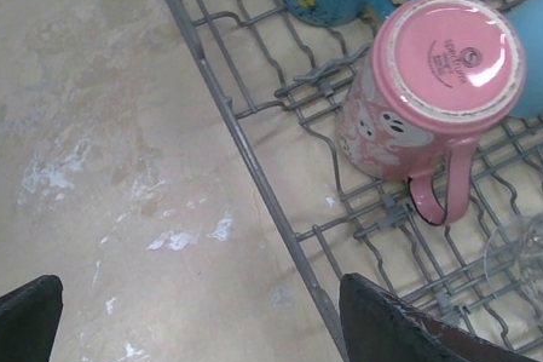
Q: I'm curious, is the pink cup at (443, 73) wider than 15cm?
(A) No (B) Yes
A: (A) No
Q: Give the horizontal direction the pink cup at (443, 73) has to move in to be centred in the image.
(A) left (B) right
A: (A) left
